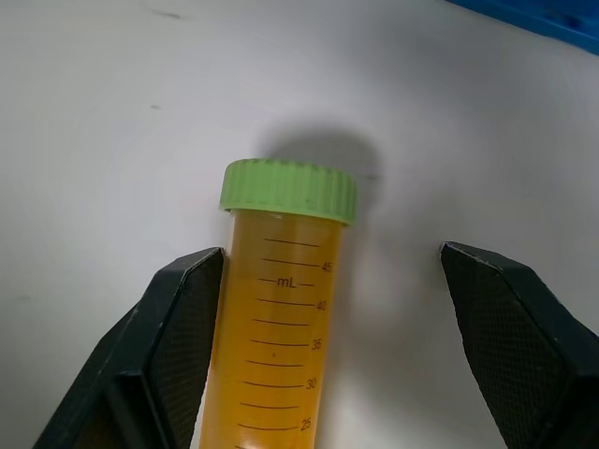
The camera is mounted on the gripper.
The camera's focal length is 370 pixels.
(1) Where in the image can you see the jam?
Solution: I'd need a view that shows the jam, and this one doesn't.
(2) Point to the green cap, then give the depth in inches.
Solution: column 287, row 190, 3.5 in
